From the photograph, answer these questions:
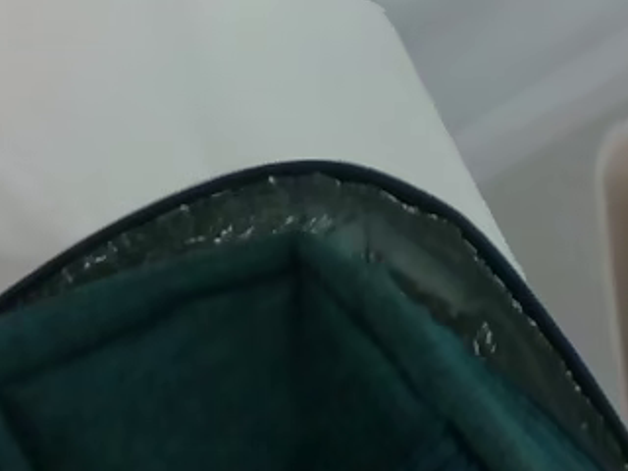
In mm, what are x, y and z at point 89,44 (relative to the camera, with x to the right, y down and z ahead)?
(-99, -84, 524)

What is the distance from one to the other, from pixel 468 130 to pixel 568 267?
0.379 meters

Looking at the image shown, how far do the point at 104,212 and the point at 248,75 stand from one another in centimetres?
18.4

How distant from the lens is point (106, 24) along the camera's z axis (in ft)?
1.782

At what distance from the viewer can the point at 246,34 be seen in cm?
66.2

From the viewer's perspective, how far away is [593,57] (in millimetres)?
1288

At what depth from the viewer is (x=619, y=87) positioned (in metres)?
1.473

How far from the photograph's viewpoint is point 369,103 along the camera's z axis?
77.3 centimetres

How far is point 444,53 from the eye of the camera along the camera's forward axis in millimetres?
1053

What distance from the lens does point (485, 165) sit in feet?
5.150

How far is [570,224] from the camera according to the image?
1631 millimetres

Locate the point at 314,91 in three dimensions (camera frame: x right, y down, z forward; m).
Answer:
(0.001, -0.086, 0.708)

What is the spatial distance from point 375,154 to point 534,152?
36.19 inches

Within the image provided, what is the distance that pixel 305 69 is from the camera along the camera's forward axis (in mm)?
711

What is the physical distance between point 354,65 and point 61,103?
0.321 metres

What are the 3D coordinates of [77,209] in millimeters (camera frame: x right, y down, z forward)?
(-93, -10, 467)
